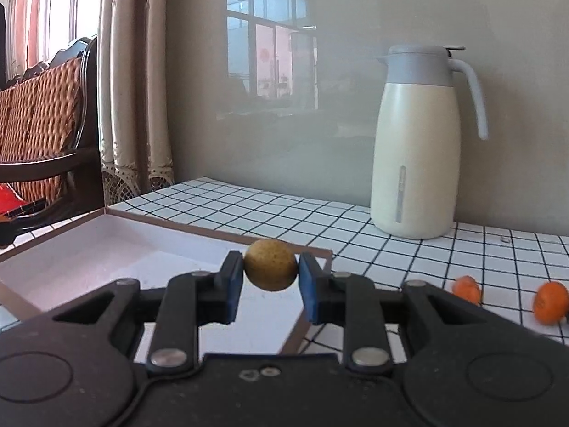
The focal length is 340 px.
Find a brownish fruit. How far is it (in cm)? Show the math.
Pixel: (270, 263)
Endpoints: (270, 239), (270, 291)
Size in pixels = 291 - 239 = 52 px
Real size ≈ 2.1 cm
Distance from the camera = focal length × real size / size in pixels = 340 × 2.1 / 52 = 13.7 cm
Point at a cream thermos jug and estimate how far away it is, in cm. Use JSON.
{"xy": [418, 128], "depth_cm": 43.4}
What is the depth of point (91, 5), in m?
1.229
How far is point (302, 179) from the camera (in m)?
0.693
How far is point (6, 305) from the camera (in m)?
0.270
